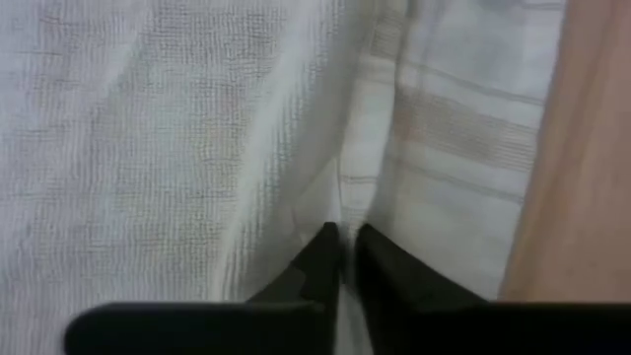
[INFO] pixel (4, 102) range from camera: 109 mm.
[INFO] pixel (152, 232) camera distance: 108 mm.
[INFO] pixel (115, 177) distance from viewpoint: 109 mm.
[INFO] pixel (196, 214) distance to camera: 110 mm.
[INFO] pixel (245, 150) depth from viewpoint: 112 mm.
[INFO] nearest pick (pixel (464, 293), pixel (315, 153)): Pixel (464, 293).
